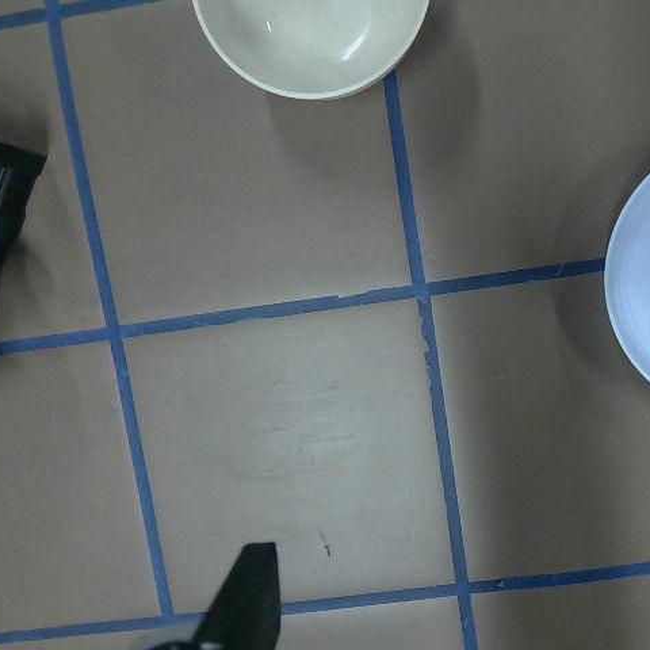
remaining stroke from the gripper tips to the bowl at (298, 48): 30.9cm
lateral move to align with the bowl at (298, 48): 9.9cm to the left
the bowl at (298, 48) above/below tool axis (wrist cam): 22.1cm up
